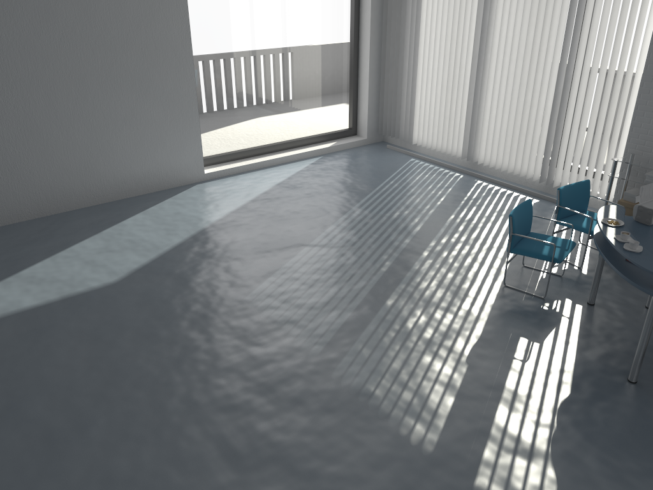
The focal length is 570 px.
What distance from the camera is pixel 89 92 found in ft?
21.7

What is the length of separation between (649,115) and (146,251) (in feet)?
18.1

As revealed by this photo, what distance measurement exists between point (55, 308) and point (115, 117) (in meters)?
2.88

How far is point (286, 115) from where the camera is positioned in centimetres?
878

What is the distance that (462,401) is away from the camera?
387 centimetres

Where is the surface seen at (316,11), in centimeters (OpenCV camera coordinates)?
(-15, -350, 846)

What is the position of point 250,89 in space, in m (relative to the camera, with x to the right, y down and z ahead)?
(-1.11, -2.27, 8.25)

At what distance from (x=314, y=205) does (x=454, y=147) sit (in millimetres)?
2619

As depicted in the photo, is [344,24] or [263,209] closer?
[263,209]

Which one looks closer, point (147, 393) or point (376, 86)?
point (147, 393)

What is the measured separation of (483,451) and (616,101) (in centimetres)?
474

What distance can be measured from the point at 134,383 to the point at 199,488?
3.66ft

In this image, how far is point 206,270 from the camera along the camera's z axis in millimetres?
5569

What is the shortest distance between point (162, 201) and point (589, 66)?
213 inches

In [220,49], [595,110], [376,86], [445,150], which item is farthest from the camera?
[376,86]

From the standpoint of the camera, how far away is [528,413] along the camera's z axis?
376 centimetres

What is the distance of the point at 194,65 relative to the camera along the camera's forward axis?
7610 millimetres

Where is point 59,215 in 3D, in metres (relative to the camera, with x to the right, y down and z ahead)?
(-3.21, -0.35, 6.81)

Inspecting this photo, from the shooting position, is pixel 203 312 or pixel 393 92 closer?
pixel 203 312

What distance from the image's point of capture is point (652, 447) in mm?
3492

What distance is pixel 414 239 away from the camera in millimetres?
6195

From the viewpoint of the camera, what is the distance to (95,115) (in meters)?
6.75

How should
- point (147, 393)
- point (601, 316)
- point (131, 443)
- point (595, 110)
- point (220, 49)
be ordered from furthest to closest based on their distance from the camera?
point (220, 49), point (595, 110), point (601, 316), point (147, 393), point (131, 443)
